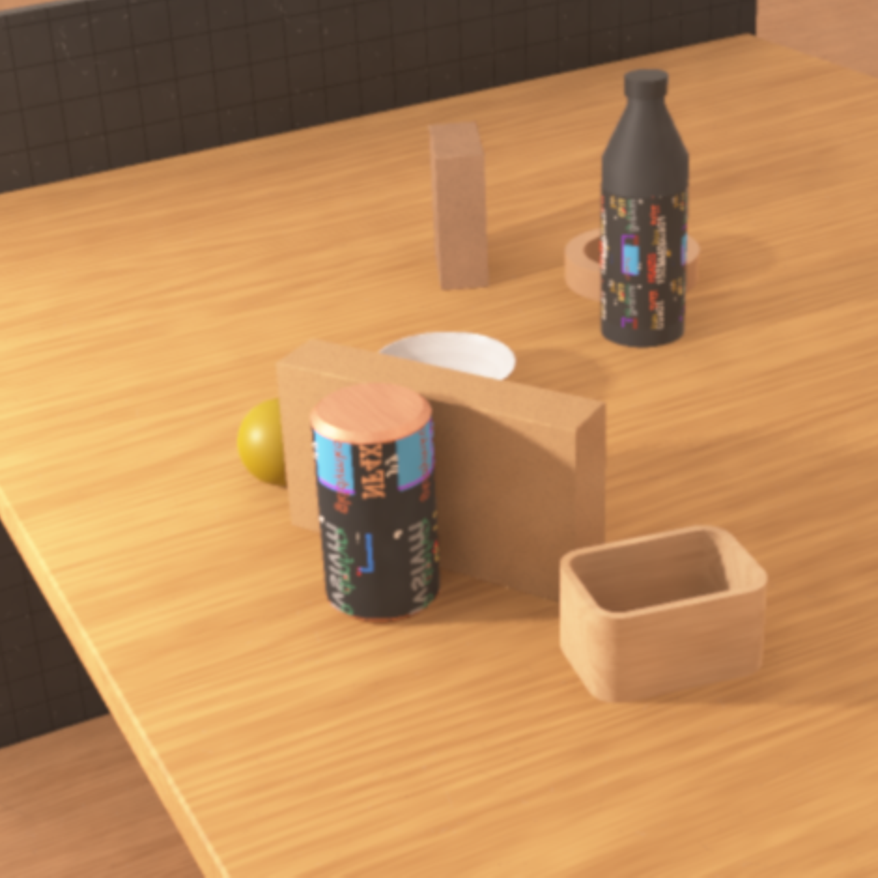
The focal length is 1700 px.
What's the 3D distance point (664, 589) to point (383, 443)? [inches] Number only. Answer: 7.0
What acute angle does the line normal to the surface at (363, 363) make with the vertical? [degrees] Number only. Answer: 0
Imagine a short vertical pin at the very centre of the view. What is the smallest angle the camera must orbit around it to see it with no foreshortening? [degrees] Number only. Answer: 29
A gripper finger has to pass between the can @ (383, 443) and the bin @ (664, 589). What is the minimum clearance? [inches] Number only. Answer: 3.1
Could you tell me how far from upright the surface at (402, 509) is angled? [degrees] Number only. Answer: 0
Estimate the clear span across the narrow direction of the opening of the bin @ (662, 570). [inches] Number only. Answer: 2.3
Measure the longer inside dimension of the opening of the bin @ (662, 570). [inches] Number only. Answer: 3.4
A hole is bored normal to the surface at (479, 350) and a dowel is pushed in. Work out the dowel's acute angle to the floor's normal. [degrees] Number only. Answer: 46
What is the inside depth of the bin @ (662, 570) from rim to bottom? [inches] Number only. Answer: 1.9
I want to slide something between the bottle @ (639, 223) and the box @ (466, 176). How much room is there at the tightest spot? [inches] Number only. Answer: 4.5
